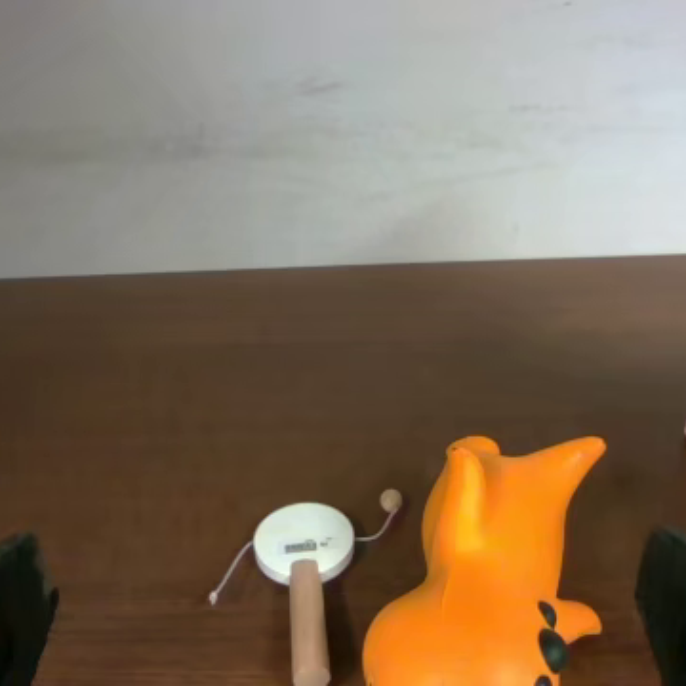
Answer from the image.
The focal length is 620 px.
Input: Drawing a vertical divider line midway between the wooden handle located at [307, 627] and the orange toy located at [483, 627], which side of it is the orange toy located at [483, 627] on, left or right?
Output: Right
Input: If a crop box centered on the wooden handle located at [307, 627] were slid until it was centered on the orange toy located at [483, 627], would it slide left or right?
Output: Right
